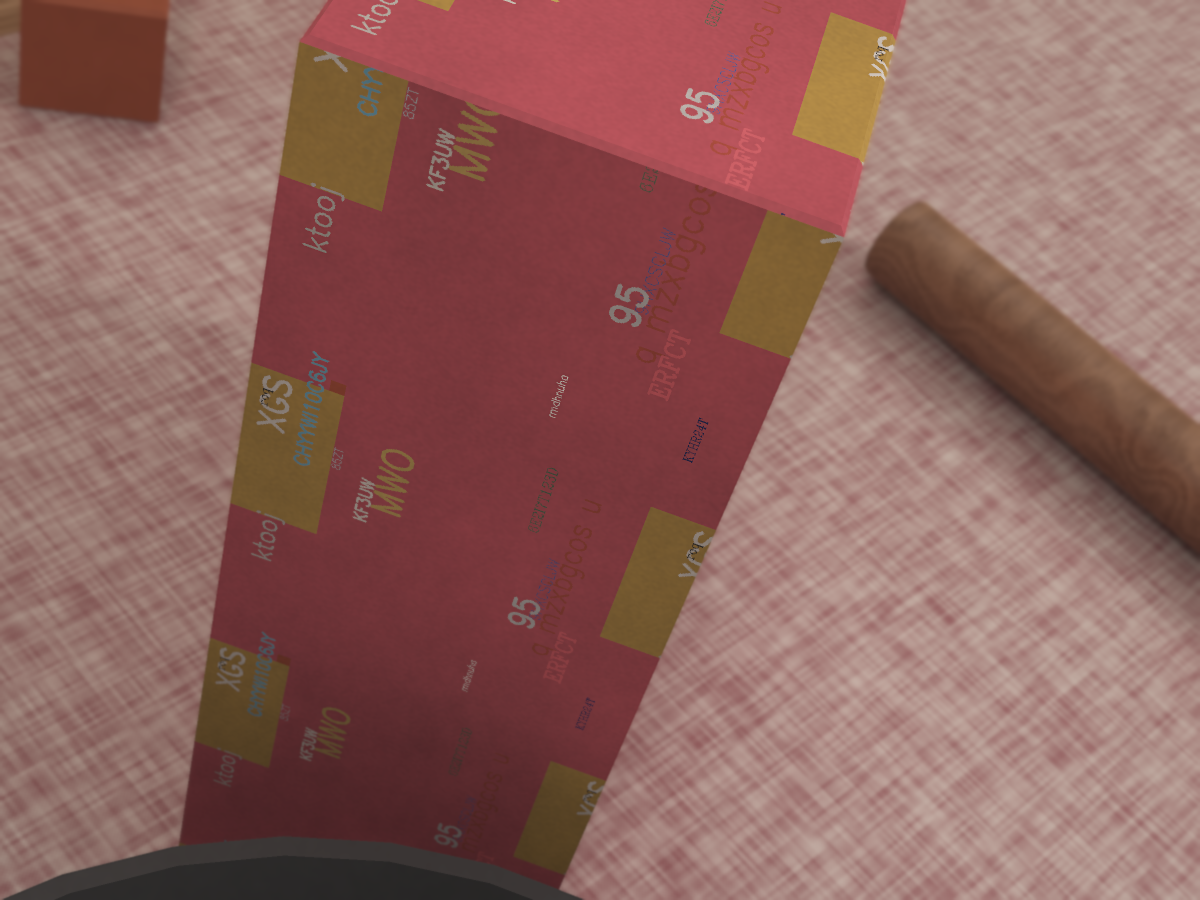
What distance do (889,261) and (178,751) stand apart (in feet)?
0.781

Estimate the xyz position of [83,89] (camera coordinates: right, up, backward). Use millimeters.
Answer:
(-133, 93, -489)

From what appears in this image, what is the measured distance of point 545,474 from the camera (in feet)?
0.813

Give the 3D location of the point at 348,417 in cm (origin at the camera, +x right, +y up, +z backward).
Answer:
(-3.3, 0.4, -25.0)

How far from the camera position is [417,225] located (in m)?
0.225

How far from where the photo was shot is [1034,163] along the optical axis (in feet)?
1.924

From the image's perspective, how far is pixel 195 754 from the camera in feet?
1.026

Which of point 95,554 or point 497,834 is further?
point 95,554

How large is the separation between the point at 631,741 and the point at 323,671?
127 millimetres

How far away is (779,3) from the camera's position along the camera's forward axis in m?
0.239

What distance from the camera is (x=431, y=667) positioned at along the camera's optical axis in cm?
28.1

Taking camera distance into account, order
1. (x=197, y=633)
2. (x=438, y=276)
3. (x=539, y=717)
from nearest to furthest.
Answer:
1. (x=438, y=276)
2. (x=539, y=717)
3. (x=197, y=633)

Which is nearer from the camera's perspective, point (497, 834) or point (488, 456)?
point (488, 456)

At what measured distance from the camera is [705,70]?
22.5 cm

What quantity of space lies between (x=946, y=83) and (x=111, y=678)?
346mm

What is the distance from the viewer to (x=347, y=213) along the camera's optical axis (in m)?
0.226

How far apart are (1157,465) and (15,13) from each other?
1.457ft

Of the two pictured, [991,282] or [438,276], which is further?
[991,282]

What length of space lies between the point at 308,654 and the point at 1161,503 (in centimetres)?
26.6

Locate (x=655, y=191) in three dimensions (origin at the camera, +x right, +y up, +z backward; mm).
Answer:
(6, 29, -213)

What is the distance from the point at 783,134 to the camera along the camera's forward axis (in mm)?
220

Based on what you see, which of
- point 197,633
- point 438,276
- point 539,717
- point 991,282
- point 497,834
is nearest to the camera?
point 438,276

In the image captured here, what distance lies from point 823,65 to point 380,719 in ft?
0.407
